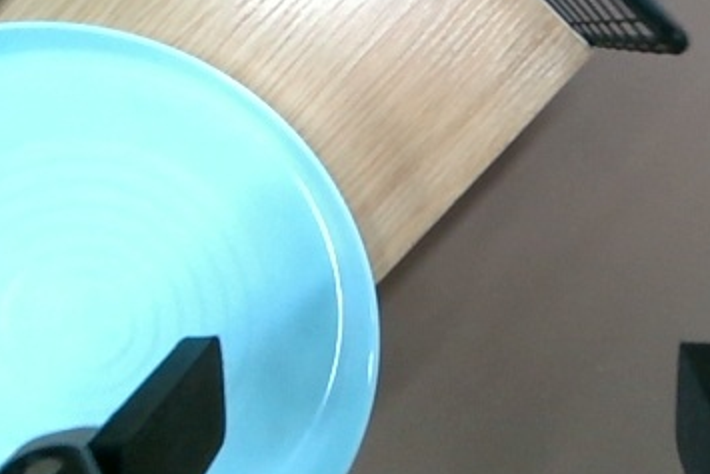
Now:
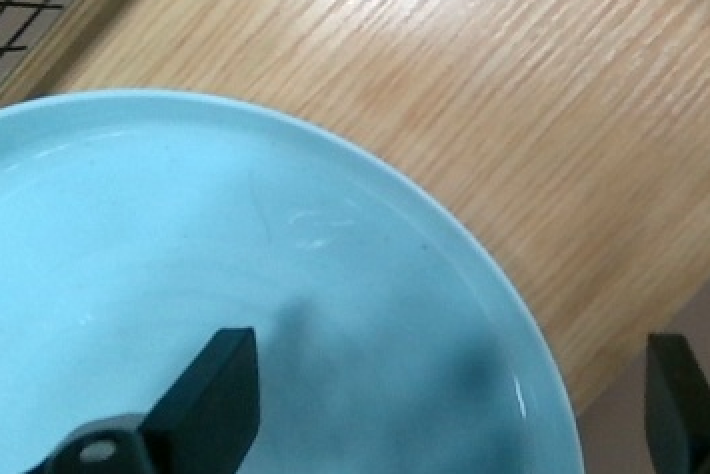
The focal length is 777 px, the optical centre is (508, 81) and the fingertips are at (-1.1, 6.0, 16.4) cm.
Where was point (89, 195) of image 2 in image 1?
[7, 102]
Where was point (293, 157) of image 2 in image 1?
[160, 73]
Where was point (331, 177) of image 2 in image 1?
[188, 88]
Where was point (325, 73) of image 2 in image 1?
[192, 15]
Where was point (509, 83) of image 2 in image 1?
[331, 26]
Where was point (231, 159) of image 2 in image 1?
[114, 74]
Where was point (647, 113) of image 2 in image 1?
[434, 49]
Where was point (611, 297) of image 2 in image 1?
[408, 185]
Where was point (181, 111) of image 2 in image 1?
[79, 39]
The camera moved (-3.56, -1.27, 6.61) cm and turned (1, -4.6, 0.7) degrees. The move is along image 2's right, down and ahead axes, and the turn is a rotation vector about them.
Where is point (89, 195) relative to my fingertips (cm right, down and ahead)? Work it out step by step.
Same point in image 1: (7, 102)
Lens distortion: small
Corrected for the turn = (7, 102) rotated by (-1, 4.6, -0.7) degrees = (91, 120)
Parallax in y = 120 - 195 = -75 px
Pixels from centre = 120 - 81 = 39 px
Depth = (focal length * move down - pixels from centre * move ahead) / parallax = (777 * (-1.27) - 39 * 6.61) / (-75) = (-986.79 - 257.79) / (-75) = -1244.58 / (-75) = 16.6 cm
Right of the camera = (x - centre x) * depth / focal length = (89 - 508) * 16.6 / 777 = -9.0 cm
Down from the camera = (y - centre y) * depth / focal length = (195 - 81) * 16.6 / 777 = 2.4 cm
Offset = (right, down, depth) - fingertips = (-9.0, 2.4, 16.6) - (-1.1, 6.0, 16.4) = (-7.9, -3.6, 0.2) cm
Between the fingers? no
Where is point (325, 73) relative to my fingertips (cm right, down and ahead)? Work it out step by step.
Same point in image 1: (192, 15)
Lens distortion: small
Corrected for the turn = (192, 15) rotated by (-1, 4.6, -0.7) degrees = (262, 34)
Parallax in x = 262 - 325 = -63 px
Pixels from centre = 262 - 508 = -246 px
Depth = (focal length * move right - pixels from centre * move ahead) / parallax = (777 * (-3.56) - (-246) * 6.61) / (-63) = (-2766.12 - (-1626.06)) / (-63) = -1140.06 / (-63) = 18.1 cm
Right of the camera = (x - centre x) * depth / focal length = (325 - 508) * 18.1 / 777 = -4.3 cm
Down from the camera = (y - centre y) * depth / focal length = (73 - 81) * 18.1 / 777 = -0.2 cm
Offset = (right, down, depth) - fingertips = (-4.3, -0.2, 18.1) - (-1.1, 6.0, 16.4) = (-3.2, -6.2, 1.7) cm
Between the fingers? no
